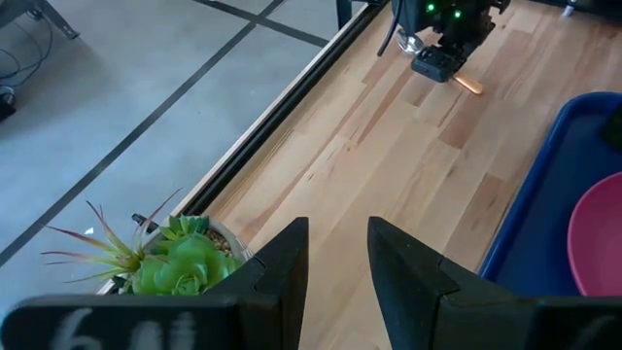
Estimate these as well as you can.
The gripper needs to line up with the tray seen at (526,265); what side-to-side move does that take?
Probably 248 millimetres right.

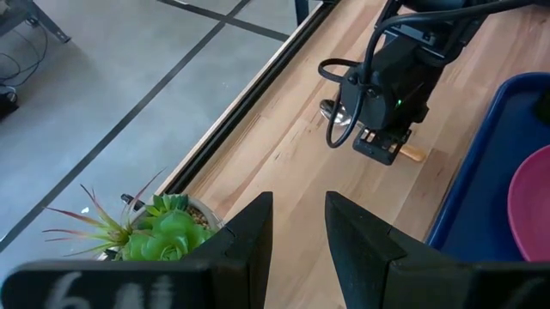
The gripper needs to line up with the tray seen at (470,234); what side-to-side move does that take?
Probably 251 millimetres right.

